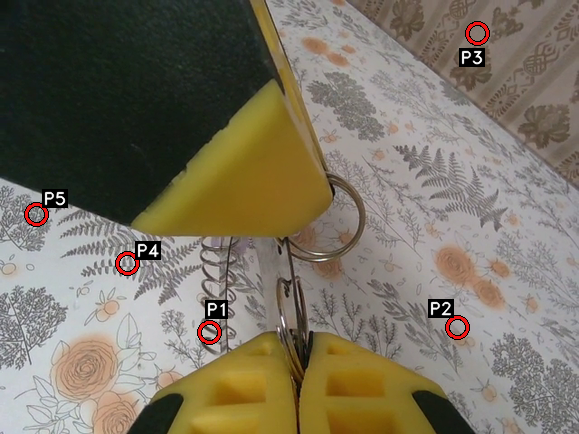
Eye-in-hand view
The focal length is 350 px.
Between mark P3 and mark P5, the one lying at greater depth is mark P3.
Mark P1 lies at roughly 10.8 inches from the camera.
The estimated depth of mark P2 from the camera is 12.9 inches.
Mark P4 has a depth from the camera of 11.3 inches.
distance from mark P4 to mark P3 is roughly 22.7 inches
